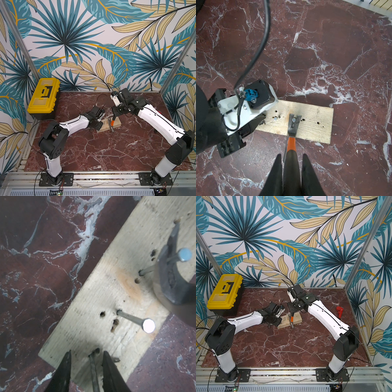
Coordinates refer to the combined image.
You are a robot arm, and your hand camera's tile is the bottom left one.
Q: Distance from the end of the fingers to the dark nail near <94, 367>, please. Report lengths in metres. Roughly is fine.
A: 0.01 meters.
